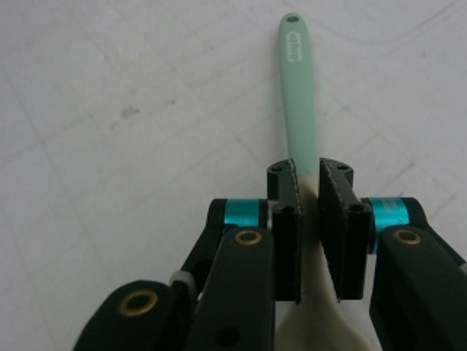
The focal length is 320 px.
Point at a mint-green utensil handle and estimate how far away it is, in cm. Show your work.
Pixel: (298, 88)
Endpoints: (283, 104), (312, 102)
Span in the image = √((312 - 283)² + (104 - 102)²) = 29 px
Real span ≈ 1.3 cm
Distance from the camera = focal length · real span / span in the image = 320 · 1.3 / 29 = 14.3 cm
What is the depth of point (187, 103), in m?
0.150
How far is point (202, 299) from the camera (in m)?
0.052
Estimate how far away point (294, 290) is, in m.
0.078
